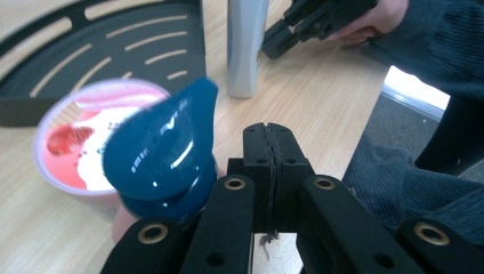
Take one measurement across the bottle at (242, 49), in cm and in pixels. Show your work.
Real size ≈ 3.0 cm
Edge pixels: (227, 49), (259, 49)
Size in pixels = 259 - 227 = 32 px
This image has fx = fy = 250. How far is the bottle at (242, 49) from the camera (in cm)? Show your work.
Depth = focal length * real size / size in pixels = 250 * 3.0 / 32 = 23.4 cm
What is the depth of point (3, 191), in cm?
21.2
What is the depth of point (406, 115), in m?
1.08
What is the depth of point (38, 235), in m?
0.19
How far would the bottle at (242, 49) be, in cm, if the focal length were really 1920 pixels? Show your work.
Depth = focal length * real size / size in pixels = 1920 * 3.0 / 32 = 180.0 cm
